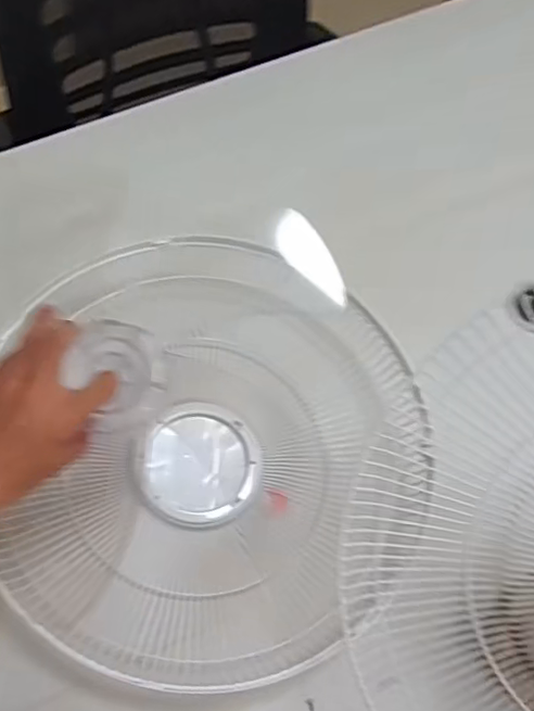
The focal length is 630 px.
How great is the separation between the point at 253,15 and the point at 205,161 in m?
0.325

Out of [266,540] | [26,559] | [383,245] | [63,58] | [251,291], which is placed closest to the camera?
[26,559]

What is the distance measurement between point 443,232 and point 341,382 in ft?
0.749

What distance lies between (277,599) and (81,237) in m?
0.439

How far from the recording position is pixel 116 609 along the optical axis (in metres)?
0.568

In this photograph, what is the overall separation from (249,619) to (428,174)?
0.537 m

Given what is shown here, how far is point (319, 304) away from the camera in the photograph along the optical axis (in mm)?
700

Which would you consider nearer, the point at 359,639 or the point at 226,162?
the point at 359,639

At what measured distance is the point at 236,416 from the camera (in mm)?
683

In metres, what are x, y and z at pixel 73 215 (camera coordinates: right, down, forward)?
(-0.212, -0.146, 0.703)

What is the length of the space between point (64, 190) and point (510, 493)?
21.14 inches

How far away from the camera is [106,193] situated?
2.397ft

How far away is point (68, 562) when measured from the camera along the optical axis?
57.9cm

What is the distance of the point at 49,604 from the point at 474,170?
2.168 ft

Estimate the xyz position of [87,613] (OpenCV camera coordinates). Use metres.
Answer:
(-0.172, 0.246, 0.557)

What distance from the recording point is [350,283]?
2.603 feet

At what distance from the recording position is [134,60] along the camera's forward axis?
95.1 cm

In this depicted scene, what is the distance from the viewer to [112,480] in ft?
2.052

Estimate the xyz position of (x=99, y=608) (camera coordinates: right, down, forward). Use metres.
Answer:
(-0.162, 0.243, 0.564)

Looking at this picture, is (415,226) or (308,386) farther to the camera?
(415,226)

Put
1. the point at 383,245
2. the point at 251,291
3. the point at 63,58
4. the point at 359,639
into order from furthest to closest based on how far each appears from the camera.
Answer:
the point at 63,58, the point at 383,245, the point at 251,291, the point at 359,639

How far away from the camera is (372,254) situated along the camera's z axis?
2.607 ft

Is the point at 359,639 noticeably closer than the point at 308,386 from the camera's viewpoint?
Yes
